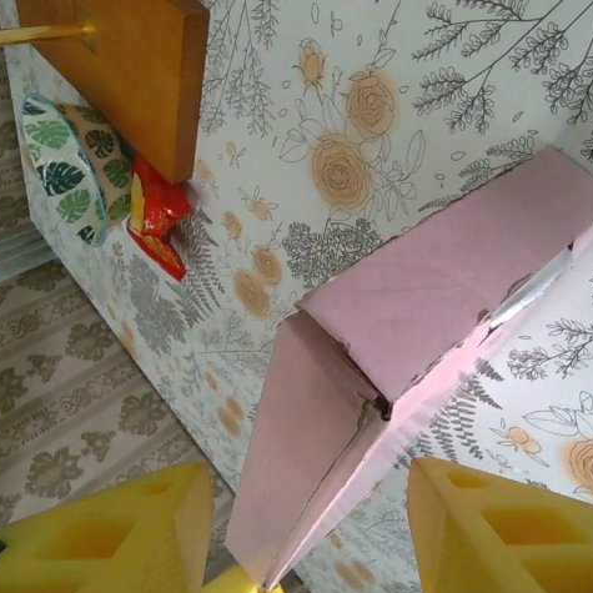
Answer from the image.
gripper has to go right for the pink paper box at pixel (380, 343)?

Yes.

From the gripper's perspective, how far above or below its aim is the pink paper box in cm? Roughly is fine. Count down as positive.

-2

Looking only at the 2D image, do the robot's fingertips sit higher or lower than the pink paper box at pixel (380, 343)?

Lower.

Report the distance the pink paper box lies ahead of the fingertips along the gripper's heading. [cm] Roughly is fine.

2

